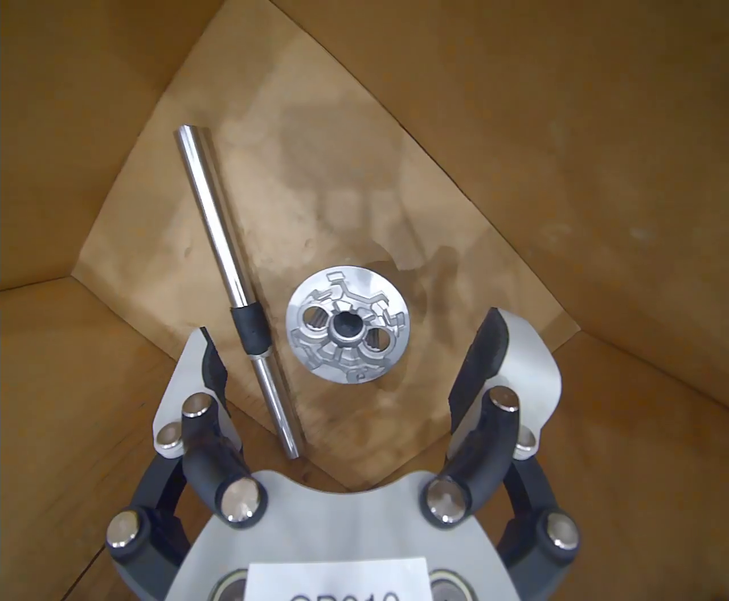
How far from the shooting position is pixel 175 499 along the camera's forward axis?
0.246 ft

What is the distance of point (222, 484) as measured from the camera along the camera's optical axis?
0.200ft

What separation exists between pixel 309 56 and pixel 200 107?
0.231 feet

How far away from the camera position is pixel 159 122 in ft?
0.52

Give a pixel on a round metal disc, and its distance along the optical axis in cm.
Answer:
(347, 325), 13.2 cm

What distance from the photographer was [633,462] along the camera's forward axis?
4.21 inches

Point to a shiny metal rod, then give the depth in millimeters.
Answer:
(227, 268), 170 millimeters

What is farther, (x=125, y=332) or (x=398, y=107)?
(x=125, y=332)

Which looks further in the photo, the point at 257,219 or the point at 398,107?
the point at 257,219

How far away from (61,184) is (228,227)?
0.279ft

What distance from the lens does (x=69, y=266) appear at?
18.2 cm

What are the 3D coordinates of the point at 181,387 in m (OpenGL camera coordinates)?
(-0.057, -0.029, -0.089)

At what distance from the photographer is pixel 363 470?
0.22 m

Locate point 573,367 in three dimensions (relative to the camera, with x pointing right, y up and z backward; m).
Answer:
(0.134, -0.043, -0.164)

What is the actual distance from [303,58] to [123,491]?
0.802ft

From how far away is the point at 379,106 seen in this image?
149 millimetres

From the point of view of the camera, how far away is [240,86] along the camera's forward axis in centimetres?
15.1

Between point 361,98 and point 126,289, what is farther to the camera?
point 126,289

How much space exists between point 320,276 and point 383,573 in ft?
0.32
